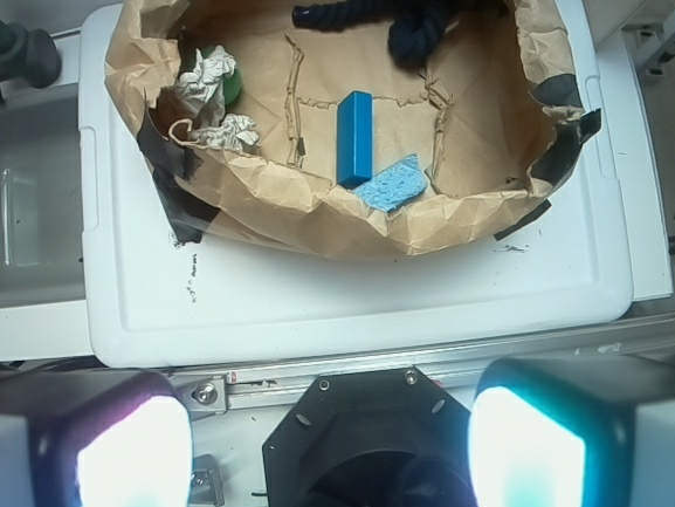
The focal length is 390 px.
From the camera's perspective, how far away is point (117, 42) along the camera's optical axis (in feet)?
0.618

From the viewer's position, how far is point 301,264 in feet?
0.966

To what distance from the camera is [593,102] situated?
0.305 m

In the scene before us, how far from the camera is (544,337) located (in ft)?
0.970

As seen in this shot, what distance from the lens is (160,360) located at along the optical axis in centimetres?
28.3

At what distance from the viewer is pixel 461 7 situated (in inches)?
11.15

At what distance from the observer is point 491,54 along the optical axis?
0.289 metres

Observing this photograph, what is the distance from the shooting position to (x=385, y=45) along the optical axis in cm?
30.2

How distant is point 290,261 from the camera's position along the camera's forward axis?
0.294m

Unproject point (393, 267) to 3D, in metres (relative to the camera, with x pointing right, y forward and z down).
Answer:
(0.043, 0.297, 0.011)
